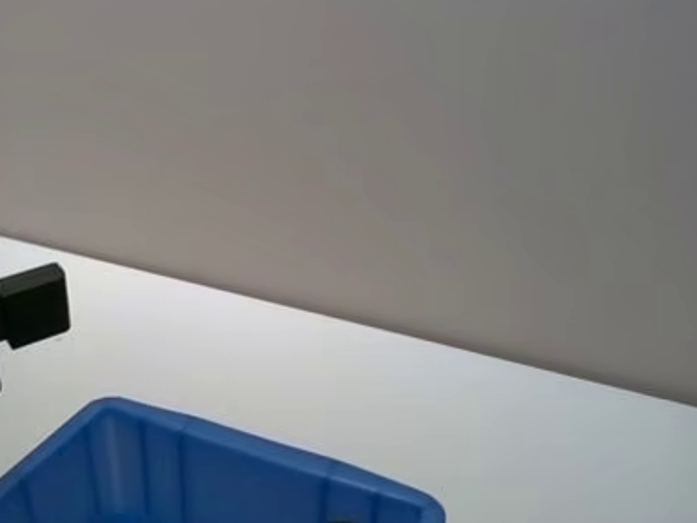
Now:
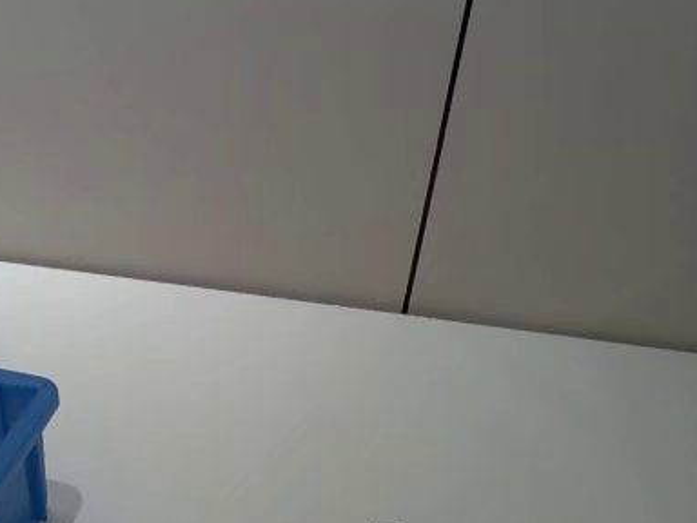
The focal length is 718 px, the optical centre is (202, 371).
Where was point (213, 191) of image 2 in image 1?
[585, 267]
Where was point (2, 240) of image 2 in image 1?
[325, 292]
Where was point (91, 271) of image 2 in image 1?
[417, 335]
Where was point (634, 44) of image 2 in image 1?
out of view
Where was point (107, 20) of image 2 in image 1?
[495, 73]
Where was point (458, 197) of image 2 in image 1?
out of view
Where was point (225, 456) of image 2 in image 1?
out of view
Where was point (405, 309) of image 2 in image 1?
out of view
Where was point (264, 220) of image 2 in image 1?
[645, 306]
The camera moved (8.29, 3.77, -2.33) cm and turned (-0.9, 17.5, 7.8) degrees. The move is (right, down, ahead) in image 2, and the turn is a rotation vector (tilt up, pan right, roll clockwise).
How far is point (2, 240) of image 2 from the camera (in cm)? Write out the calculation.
Same point in image 1: (325, 292)
Lens distortion: small
Corrected for the turn = (325, 292) rotated by (0.9, -17.5, -7.8) degrees = (92, 280)
Disparity in x = 92 - 2 = 90 px
Pixels from centre = 92 - 202 = -110 px
Depth = (focal length * move right - pixels from centre * move ahead) / disparity = (718 * 8.29 - (-110) * (-2.33)) / 90 = (5952.22 - 256.3) / 90 = 5695.92 / 90 = 63.3 cm
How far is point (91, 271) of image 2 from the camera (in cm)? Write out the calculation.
Same point in image 1: (417, 335)
Lens distortion: small
Corrected for the turn = (417, 335) rotated by (0.9, -17.5, -7.8) degrees = (185, 312)
Disparity in x = 185 - 91 = 94 px
Pixels from centre = 185 - 202 = -17 px
Depth = (focal length * move right - pixels from centre * move ahead) / disparity = (718 * 8.29 - (-17) * (-2.33)) / 94 = (5952.22 - 39.61) / 94 = 5912.61 / 94 = 62.9 cm
